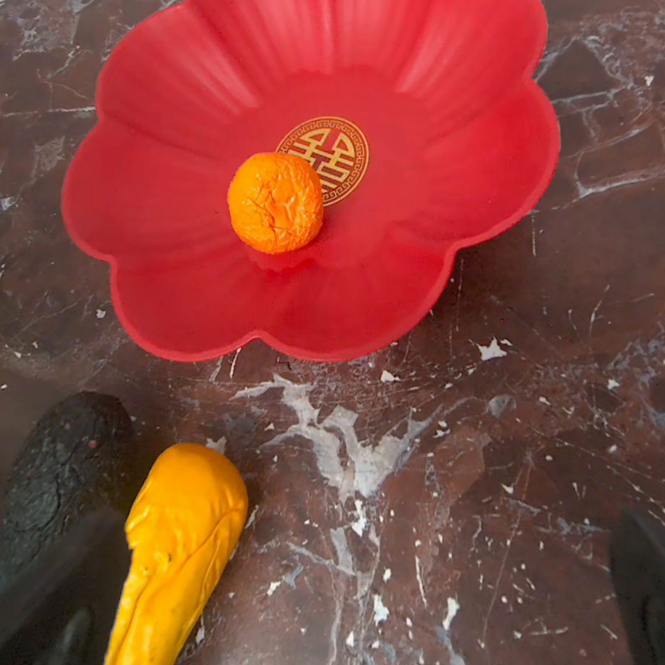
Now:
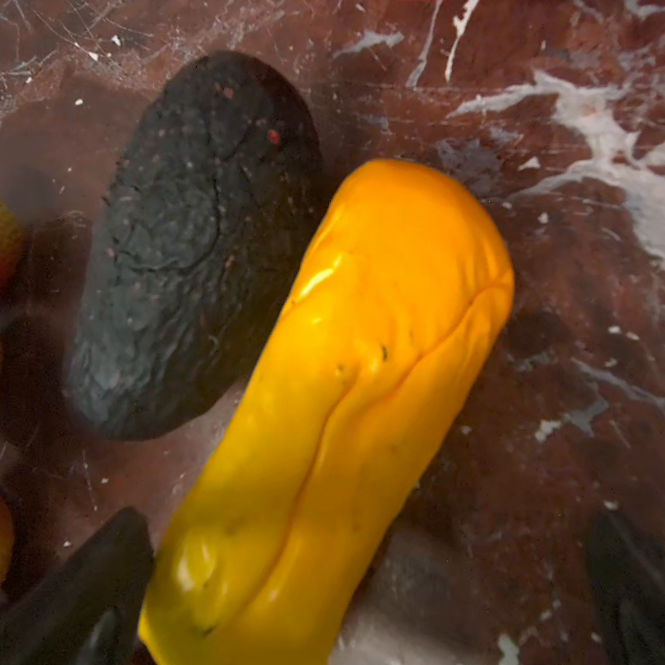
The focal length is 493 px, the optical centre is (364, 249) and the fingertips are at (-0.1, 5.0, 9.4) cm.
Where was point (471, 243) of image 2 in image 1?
[217, 490]
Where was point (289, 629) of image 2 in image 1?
out of view
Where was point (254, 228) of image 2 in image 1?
[81, 497]
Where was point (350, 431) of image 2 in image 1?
[150, 603]
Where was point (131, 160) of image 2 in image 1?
[18, 465]
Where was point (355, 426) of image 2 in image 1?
[153, 600]
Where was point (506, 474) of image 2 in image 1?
[252, 620]
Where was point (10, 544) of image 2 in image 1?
out of view
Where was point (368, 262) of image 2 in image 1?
[163, 508]
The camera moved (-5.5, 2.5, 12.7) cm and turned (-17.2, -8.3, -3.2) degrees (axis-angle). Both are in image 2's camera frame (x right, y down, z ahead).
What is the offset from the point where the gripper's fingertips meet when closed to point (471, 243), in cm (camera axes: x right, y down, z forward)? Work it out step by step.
In image 1: (217, 490)
Lens distortion: small
With the camera's turn undone = (217, 490) rotated by (17.2, 8.3, 3.2) degrees = (294, 316)
Disparity in x = 294 − 471 = -177 px
Pixels from centre = 294 − 364 = -70 px
Depth = (focal length × move right − pixels from centre × move ahead) / disparity = (493 × (-5.5) − (-70) × 12.7) / (-177) = (-2711.5 − (-889)) / (-177) = -1822.5 / (-177) = 10.3 cm
Right of the camera = (x − centre x) × depth / focal length = (471 − 364) × 10.3 / 493 = 2.2 cm
Down from the camera = (y − centre y) × depth / focal length = (243 − 249) × 10.3 / 493 = -0.1 cm
From the fingertips = (right, down, depth) − fingertips = (2.2, -0.1, 10.3) − (-0.1, 5.0, 9.4) = (2.3, -5.1, 0.9) cm
If I closed now, would that point be between the fingertips? no
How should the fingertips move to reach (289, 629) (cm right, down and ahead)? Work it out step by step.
In image 1: out of view, so can't triangulate
Depth by eye ≈ 9.2 cm
Right of the camera ≈ -1.4 cm
Down from the camera ≈ 6.6 cm
From the fingertips = (right, down, depth) − fingertips = (-1.4, 6.6, 9.2) − (-0.1, 5.0, 9.4) = (-1.3, 1.6, -0.2) cm
If I closed now, would that point be between the fingertips? maybe
